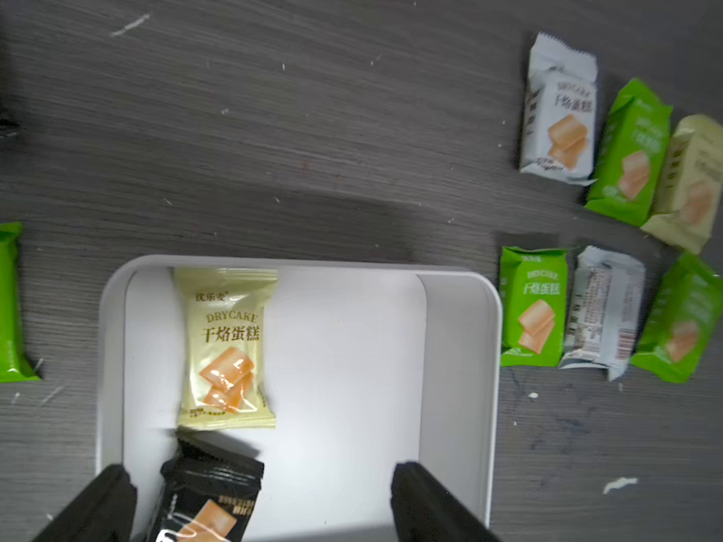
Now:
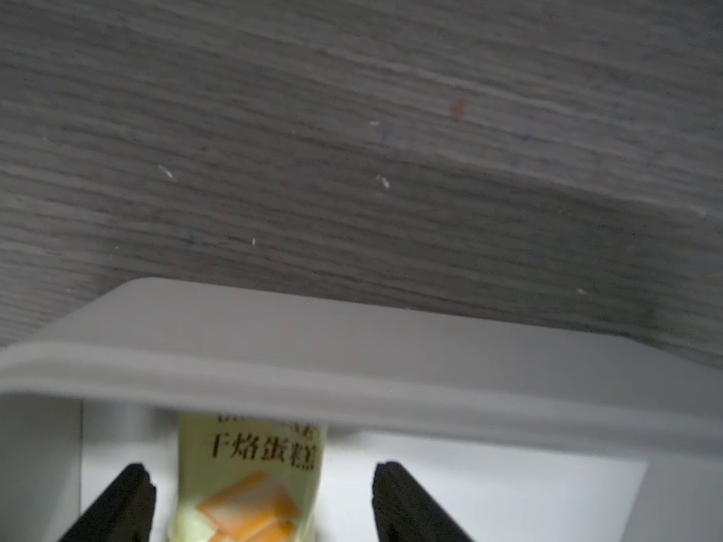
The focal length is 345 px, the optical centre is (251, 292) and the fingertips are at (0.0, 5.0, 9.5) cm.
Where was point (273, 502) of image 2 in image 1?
[241, 363]
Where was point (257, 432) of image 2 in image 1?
[228, 325]
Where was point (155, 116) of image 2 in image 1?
[160, 174]
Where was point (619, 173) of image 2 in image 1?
[381, 189]
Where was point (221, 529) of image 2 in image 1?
[214, 385]
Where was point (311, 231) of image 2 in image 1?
[244, 226]
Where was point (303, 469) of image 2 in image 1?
[254, 340]
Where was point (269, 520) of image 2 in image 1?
[239, 376]
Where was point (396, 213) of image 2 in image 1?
[284, 214]
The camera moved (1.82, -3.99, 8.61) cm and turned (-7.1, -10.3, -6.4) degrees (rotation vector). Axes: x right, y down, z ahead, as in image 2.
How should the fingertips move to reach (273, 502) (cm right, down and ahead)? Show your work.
Match in image 1: (241, 363)
Lens distortion: small
Without the rotation = (241, 363) rotated by (7.1, 10.3, 6.4) degrees = (298, 322)
Shift in y = 322 - 502 = -180 px
Pixels from centre = 322 - 292 = 30 px
Depth = (focal length * move down - pixels from centre * move ahead) / shift = (345 * (-3.99) - 30 * 8.61) / (-180) = (-1376.55 - 258.3) / (-180) = -1634.85 / (-180) = 9.1 cm
Right of the camera ~ 0.6 cm
Down from the camera ~ 5.2 cm
From the fingertips = (right, down, depth) - fingertips = (0.6, 5.2, 9.1) - (0.0, 5.0, 9.5) = (0.6, 0.2, -0.4) cm
Between the fingers? yes
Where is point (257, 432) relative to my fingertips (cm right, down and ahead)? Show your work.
Match in image 1: (228, 325)
Lens distortion: small
Without the rotation = (228, 325) rotated by (7.1, 10.3, 6.4) degrees = (289, 283)
Shift in y = 283 - 432 = -149 px
Pixels from centre = 283 - 292 = -9 px
Depth = (focal length * move down - pixels from centre * move ahead) / shift = (345 * (-3.99) - (-9) * 8.61) / (-149) = (-1376.55 - (-77.49)) / (-149) = -1299.06 / (-149) = 8.7 cm
Right of the camera ~ 0.1 cm
Down from the camera ~ 3.3 cm
From the fingertips = (right, down, depth) - fingertips = (0.1, 3.3, 8.7) - (0.0, 5.0, 9.5) = (0.1, -1.7, -0.8) cm
Between the fingers? no
